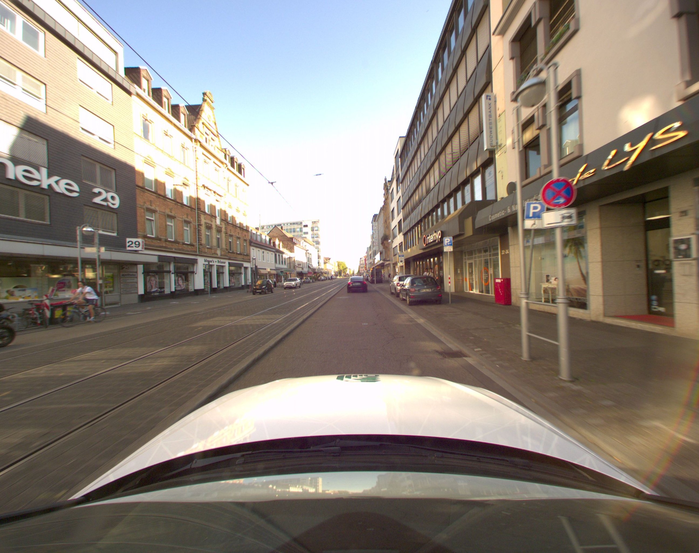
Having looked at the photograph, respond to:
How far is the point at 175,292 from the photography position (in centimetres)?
2580

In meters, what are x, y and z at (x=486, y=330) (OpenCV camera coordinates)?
(3.40, 1.40, 6.72)

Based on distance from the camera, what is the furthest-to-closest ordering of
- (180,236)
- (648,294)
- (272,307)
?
(180,236), (272,307), (648,294)

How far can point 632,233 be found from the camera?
6773mm

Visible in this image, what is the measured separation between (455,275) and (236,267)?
2970cm

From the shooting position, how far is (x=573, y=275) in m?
8.35

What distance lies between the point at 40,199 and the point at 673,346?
24.9m

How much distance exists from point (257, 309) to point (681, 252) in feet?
43.5

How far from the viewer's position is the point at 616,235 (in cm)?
676

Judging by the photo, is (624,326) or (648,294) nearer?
(624,326)

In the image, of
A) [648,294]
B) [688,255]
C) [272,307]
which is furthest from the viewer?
[272,307]

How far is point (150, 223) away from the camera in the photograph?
72.0ft

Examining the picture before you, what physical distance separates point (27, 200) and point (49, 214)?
39.6 inches

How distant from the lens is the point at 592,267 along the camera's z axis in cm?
700

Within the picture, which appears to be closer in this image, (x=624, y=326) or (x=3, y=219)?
(x=624, y=326)

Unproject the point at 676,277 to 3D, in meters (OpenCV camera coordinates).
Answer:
(6.33, 0.04, 5.14)

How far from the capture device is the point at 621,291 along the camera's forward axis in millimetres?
6742

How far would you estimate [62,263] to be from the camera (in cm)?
1623

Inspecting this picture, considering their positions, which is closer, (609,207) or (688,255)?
(688,255)

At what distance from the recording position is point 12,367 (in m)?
4.84

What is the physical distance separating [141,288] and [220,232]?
43.9ft

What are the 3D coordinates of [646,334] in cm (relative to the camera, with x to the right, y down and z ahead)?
(599, 121, 537)

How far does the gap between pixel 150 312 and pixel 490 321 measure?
57.6ft
